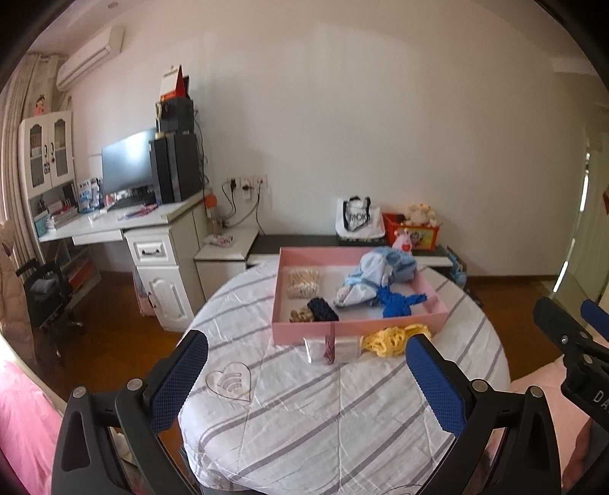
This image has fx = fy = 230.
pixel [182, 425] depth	239 mm
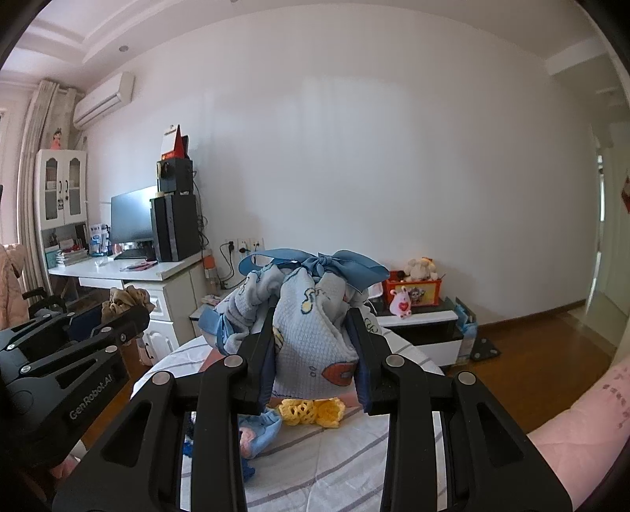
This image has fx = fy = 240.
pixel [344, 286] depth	120 mm
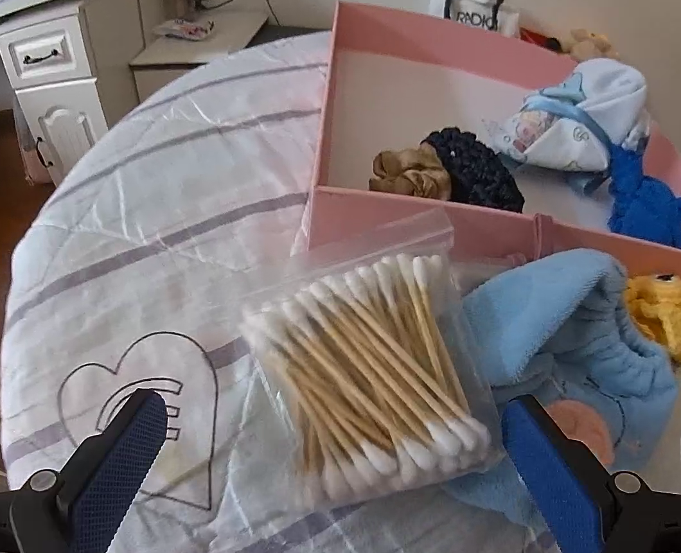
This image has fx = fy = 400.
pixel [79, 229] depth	175 mm
